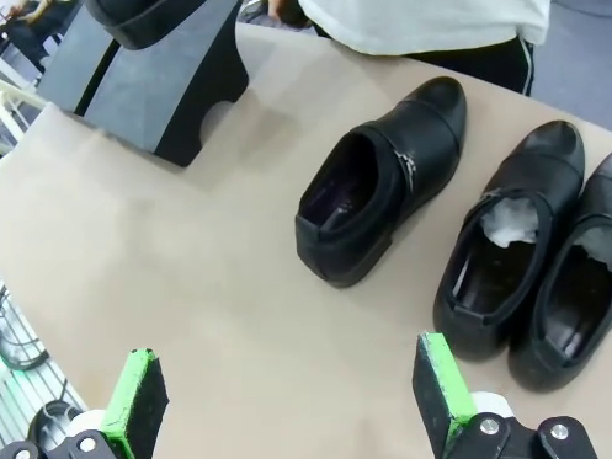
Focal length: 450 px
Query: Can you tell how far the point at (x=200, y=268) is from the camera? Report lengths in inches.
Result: roughly 20.1 in
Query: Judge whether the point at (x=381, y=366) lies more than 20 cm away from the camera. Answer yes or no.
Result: yes
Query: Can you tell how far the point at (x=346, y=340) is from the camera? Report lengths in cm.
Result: roughly 41.9 cm
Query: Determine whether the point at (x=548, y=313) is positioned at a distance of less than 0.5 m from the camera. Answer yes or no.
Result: yes
